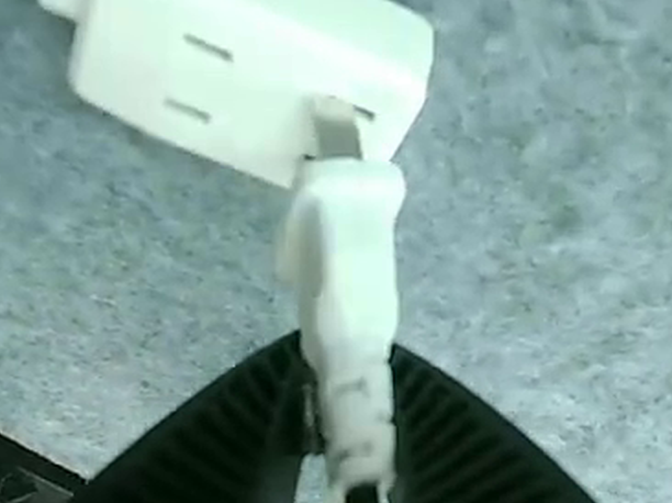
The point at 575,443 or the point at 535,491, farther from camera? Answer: point at 575,443
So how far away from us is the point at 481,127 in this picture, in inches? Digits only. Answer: 5.4
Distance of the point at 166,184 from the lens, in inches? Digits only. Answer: 6.3
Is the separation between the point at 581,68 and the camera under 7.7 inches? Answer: yes
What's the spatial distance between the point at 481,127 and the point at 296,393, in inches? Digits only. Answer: 2.2
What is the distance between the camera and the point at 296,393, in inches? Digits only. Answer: 4.4
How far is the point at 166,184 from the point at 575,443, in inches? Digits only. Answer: 4.6
